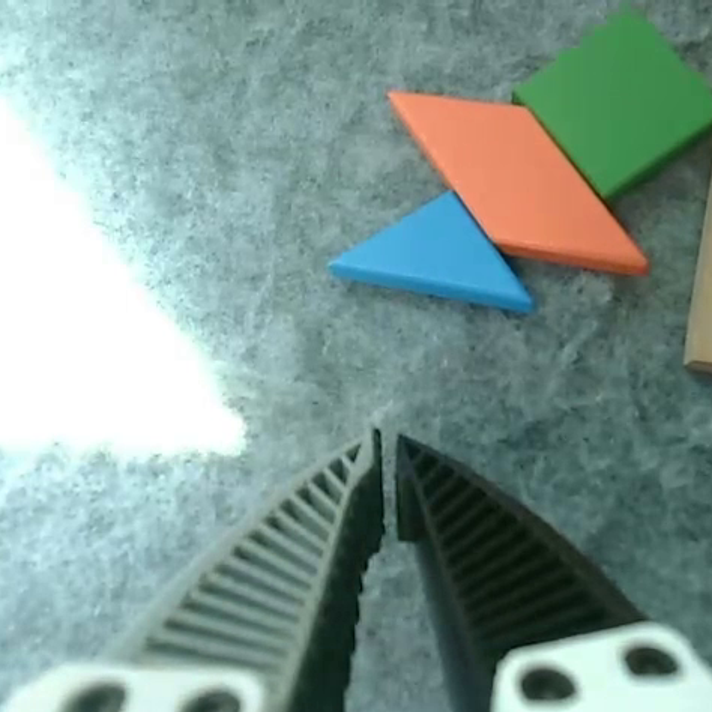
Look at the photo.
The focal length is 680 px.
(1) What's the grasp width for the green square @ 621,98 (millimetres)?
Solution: 32 mm, roughly.
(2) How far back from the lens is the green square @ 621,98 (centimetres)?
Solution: Roughly 14.4 cm from the viewpoint.
